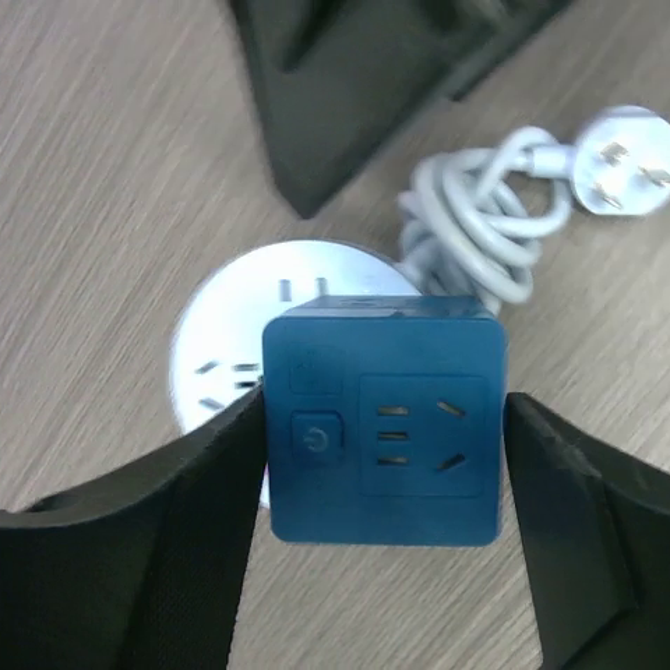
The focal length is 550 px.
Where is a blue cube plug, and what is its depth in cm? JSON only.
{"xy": [385, 387], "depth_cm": 12.9}
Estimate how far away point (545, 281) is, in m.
0.213
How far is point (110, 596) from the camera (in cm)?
6.6
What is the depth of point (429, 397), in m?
0.129
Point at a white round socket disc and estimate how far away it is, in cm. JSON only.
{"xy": [215, 349], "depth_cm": 20.6}
